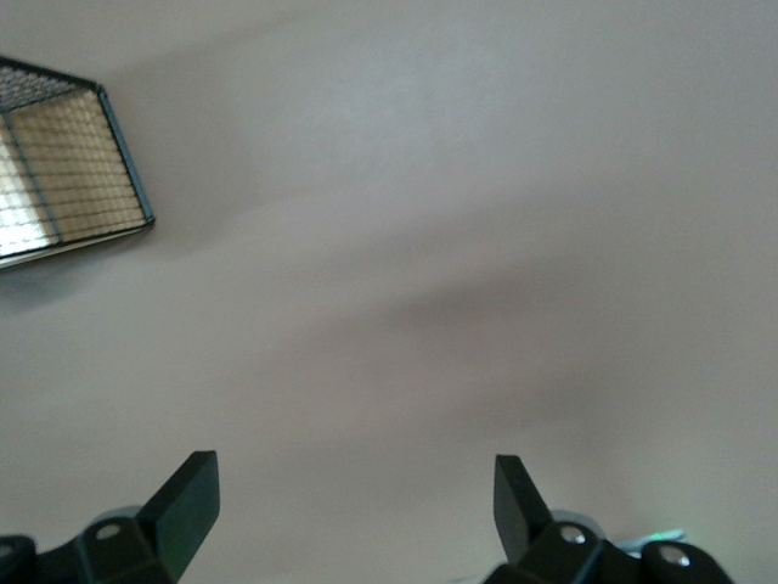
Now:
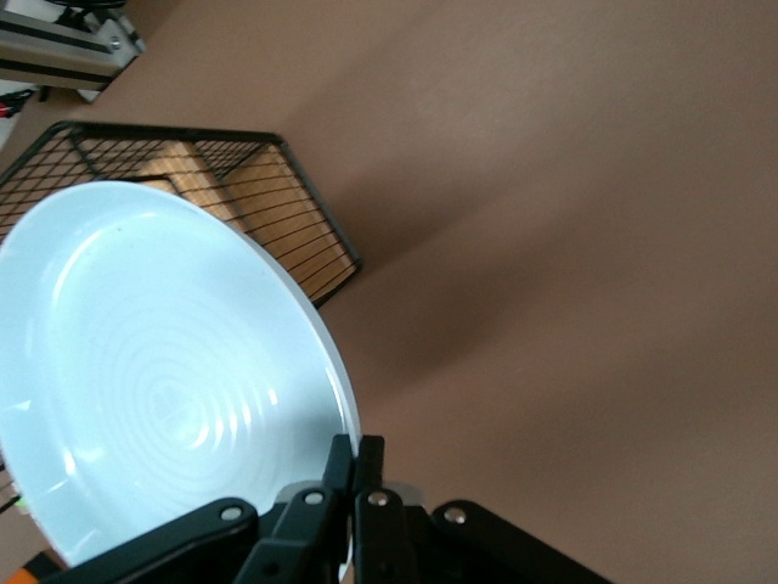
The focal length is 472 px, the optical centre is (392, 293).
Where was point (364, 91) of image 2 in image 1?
[187, 75]
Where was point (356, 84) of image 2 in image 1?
[182, 67]
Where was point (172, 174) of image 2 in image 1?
out of view
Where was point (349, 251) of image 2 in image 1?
[142, 206]
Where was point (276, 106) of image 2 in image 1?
[105, 58]
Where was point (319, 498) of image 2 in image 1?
on the gripper
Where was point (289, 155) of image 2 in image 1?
[106, 106]
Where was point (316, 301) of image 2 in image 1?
[93, 241]
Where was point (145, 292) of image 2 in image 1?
out of view
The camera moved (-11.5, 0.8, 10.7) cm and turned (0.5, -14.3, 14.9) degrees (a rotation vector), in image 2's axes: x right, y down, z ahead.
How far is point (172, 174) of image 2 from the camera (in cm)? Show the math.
In image 1: out of view, so can't triangulate
Depth by eye ≈ 32.7 cm
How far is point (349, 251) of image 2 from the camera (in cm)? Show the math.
In image 1: (142, 206)
Lens distortion: small
Corrected for the turn = (142, 206) rotated by (-0.5, 14.3, -14.9) degrees = (265, 265)
Shift in x = 265 - 349 = -84 px
Pixels from centre = 265 - 392 = -127 px
Depth = (focal length * move right - pixels from centre * move ahead) / shift = (472 * (-11.5) - (-127) * 10.7) / (-84) = (-5428 - (-1358.9)) / (-84) = -4069.1 / (-84) = 48.4 cm
